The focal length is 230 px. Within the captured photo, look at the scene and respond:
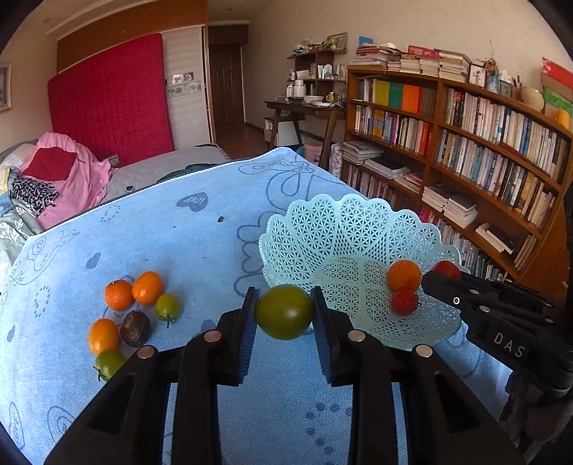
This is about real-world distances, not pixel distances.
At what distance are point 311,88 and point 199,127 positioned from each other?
175.0 centimetres

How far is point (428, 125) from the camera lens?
1060mm

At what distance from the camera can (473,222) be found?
3.284ft

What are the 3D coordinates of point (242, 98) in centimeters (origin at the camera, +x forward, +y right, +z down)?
(468.2, -105.8, -324.0)

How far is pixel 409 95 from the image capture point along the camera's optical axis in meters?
1.104

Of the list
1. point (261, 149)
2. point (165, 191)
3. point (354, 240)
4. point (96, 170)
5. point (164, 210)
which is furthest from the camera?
point (261, 149)

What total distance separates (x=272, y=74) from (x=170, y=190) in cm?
361.1

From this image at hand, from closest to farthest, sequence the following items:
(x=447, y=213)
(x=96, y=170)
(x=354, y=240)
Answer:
(x=354, y=240) < (x=447, y=213) < (x=96, y=170)

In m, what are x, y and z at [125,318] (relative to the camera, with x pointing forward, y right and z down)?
(0.175, -0.163, 0.087)

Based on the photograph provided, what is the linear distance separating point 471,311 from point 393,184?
1.492 m

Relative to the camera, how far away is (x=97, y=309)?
0.647ft

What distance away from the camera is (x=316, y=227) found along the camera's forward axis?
27.4cm

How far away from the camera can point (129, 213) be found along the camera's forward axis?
374mm

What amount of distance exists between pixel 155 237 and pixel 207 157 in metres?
1.575

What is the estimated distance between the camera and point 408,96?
1.109m

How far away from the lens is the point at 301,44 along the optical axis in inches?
81.65

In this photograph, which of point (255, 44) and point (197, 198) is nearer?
point (197, 198)

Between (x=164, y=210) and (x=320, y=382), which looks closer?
(x=320, y=382)

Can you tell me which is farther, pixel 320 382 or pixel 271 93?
pixel 271 93

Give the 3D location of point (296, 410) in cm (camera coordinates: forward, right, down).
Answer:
(13.9, 0.8, 14.3)

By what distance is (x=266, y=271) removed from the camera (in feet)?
0.561

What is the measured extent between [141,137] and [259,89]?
2474mm

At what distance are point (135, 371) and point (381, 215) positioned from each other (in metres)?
0.296
